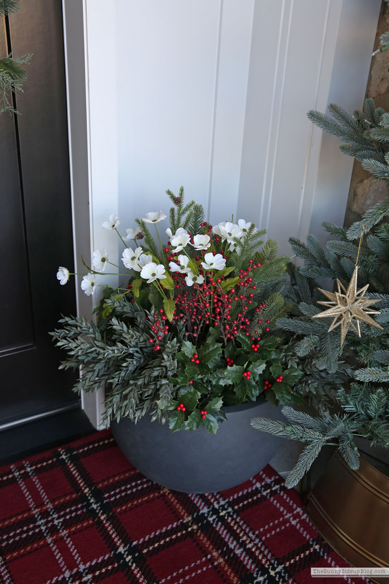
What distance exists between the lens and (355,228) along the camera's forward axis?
1077 mm

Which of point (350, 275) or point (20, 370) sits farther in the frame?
point (20, 370)

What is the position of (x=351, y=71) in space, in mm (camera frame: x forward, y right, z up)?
(1391, 479, 672)

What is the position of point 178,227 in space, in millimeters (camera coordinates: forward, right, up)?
(1347, -48, 190)

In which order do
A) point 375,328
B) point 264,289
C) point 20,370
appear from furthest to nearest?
point 20,370 → point 264,289 → point 375,328

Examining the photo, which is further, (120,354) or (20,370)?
(20,370)

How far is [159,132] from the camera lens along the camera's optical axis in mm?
1532

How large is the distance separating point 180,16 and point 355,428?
134 centimetres

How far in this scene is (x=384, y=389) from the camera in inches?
51.4

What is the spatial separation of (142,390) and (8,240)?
2.22 feet

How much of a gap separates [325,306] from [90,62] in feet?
3.07

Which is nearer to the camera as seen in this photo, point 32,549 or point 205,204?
point 32,549

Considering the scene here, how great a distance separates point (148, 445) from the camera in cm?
125

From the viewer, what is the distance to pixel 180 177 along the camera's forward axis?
5.37 feet

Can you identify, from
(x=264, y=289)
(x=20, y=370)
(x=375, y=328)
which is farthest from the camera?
(x=20, y=370)

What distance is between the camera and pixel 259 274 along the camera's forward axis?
47.9 inches

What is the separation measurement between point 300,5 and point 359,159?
25.4 inches

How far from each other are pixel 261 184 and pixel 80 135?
0.66m

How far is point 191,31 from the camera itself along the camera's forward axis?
1.48 m

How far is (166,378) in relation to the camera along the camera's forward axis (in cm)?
116

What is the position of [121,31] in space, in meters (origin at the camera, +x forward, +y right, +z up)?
(1.35, -0.22, 0.77)

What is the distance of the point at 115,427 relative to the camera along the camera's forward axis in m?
1.34

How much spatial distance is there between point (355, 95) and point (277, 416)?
101 centimetres
